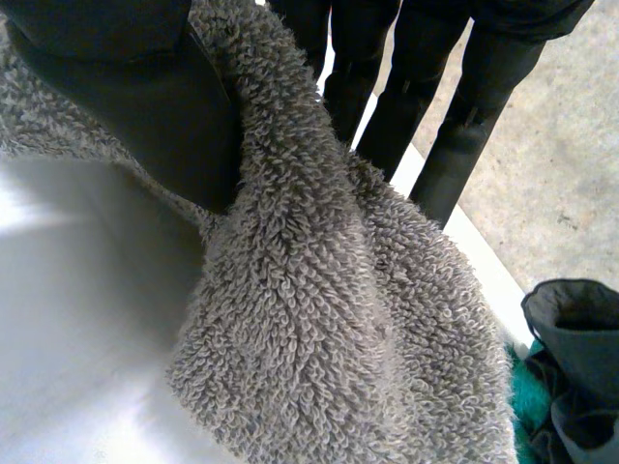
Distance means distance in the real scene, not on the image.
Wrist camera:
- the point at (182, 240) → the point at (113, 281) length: 0.037 m
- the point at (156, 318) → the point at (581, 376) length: 0.243 m
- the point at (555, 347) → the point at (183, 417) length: 0.241 m
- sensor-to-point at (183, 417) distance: 0.129 m
